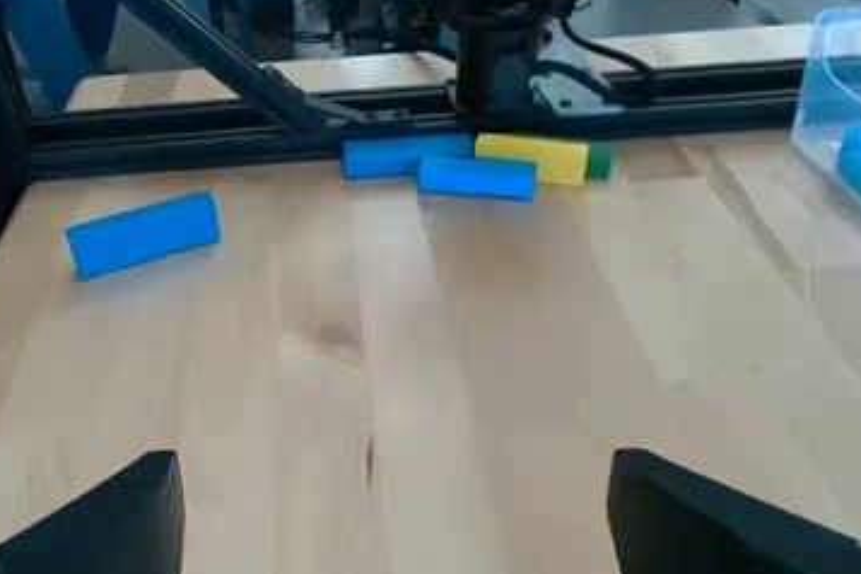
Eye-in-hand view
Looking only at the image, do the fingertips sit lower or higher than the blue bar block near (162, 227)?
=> The fingertips are lower in the image.
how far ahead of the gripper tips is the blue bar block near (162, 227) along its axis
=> That'd be 380 mm.
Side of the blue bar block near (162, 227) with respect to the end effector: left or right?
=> Left.
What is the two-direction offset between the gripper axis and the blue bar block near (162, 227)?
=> Move 106 mm to the left and 35 mm down.
